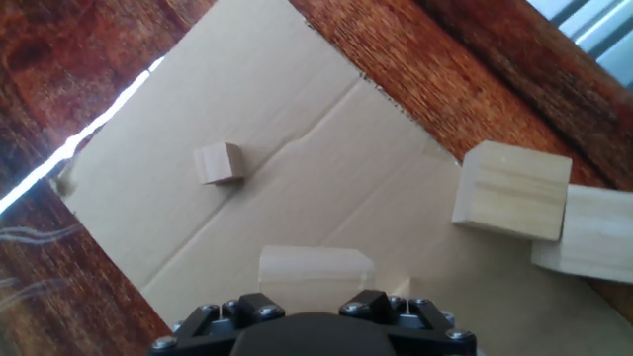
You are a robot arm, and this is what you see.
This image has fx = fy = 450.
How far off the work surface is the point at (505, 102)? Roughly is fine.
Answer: It's 0 millimeters up.
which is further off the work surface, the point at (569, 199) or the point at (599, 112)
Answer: The point at (569, 199) is higher.
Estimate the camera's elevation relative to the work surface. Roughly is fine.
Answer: The camera is at 393 millimeters.
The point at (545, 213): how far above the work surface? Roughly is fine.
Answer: It's 63 millimeters up.
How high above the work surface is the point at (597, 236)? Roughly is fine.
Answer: It's 62 millimeters up.
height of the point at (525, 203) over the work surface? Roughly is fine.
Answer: Its height is 64 millimeters.
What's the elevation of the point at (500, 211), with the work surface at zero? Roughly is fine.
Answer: Its height is 65 millimeters.
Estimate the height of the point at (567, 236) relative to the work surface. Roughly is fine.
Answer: It's 63 millimeters up.
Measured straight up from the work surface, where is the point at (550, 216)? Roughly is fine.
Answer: It's 63 millimeters up.
